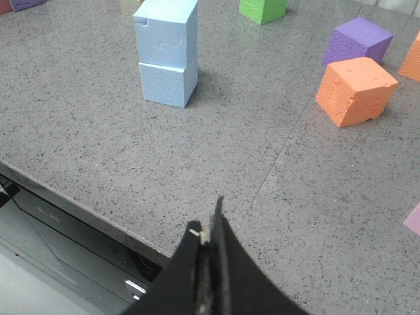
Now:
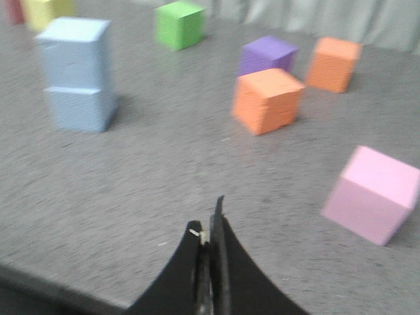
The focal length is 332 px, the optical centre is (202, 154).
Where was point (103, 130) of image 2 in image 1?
[186, 106]
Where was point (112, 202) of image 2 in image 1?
[194, 178]
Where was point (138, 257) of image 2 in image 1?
hidden
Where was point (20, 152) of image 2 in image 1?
[113, 119]
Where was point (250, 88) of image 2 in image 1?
[338, 78]
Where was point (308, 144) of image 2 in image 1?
[394, 143]
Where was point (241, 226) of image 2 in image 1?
[316, 220]
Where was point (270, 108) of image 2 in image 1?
[358, 102]
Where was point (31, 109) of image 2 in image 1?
[121, 77]
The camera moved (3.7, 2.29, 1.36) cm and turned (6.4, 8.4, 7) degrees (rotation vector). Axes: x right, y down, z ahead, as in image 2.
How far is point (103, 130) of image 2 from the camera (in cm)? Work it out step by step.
Match in image 1: (186, 106)
Lens distortion: small
With the camera's turn undone = (186, 106) rotated by (-6.4, -8.4, -7) degrees = (133, 148)
Disparity in x = 133 - 103 = 30 px
Pixels from centre = 133 - 202 = -69 px
Depth = (focal length * move right - pixels from centre * move ahead) / disparity = (332 * 3.7 - (-69) * 1.36) / 30 = (1228.4 - (-93.84)) / 30 = 1322.24 / 30 = 44.1 cm
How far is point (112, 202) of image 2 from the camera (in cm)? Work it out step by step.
Match in image 1: (194, 178)
Lens distortion: small
With the camera's turn undone = (194, 178) rotated by (-6.4, -8.4, -7) degrees = (150, 220)
Disparity in x = 150 - 112 = 38 px
Pixels from centre = 150 - 202 = -52 px
Depth = (focal length * move right - pixels from centre * move ahead) / disparity = (332 * 3.7 - (-52) * 1.36) / 38 = (1228.4 - (-70.72)) / 38 = 1299.12 / 38 = 34.2 cm
